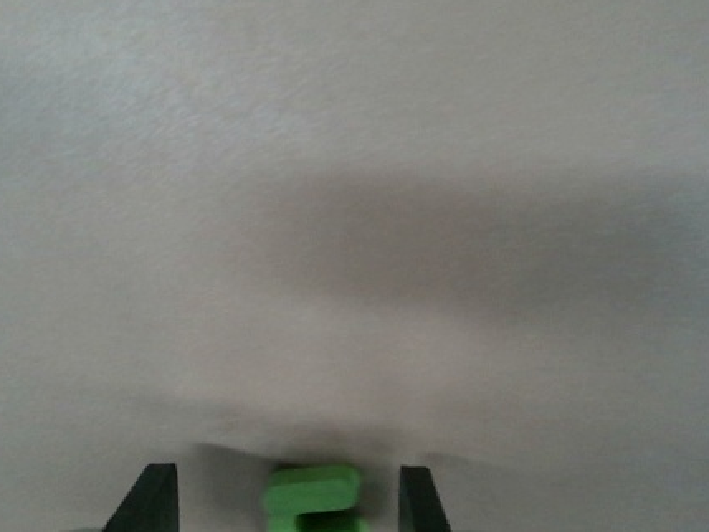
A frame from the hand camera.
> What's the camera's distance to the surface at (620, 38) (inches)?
Close to 5.7 in.
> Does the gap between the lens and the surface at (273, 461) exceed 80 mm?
yep
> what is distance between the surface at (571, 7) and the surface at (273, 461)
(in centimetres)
About 12.9 cm.
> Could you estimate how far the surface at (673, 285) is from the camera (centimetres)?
I'd estimate 15.2 cm.
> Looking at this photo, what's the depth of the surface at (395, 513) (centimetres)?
16.5 cm from the camera.
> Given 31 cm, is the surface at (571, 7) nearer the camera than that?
yep
